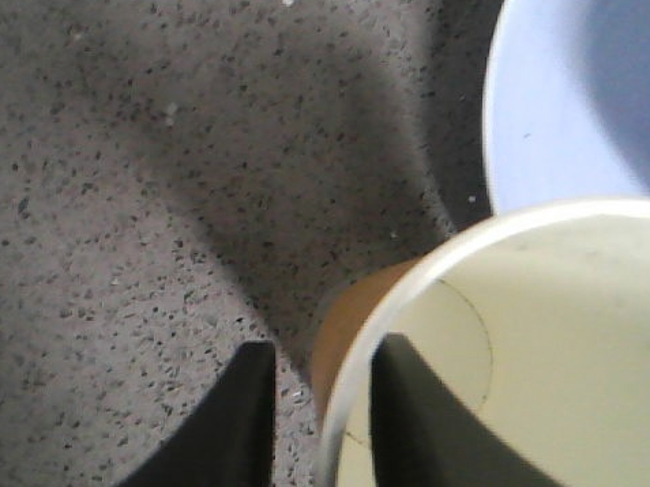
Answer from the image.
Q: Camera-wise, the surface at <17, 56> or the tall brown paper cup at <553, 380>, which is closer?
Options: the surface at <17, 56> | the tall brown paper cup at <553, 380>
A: the tall brown paper cup at <553, 380>
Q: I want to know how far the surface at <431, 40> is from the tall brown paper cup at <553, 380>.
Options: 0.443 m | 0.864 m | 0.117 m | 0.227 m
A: 0.117 m
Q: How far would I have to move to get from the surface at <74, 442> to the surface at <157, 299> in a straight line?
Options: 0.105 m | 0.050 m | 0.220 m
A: 0.050 m
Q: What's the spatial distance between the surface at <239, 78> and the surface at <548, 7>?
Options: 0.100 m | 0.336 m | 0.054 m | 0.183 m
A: 0.100 m
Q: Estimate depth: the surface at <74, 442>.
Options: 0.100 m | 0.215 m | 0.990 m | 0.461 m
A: 0.215 m
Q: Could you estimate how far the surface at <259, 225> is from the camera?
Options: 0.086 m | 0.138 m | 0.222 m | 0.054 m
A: 0.222 m
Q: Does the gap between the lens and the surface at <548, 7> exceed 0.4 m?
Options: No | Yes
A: No
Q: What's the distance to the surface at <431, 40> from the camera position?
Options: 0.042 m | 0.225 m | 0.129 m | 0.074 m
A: 0.225 m
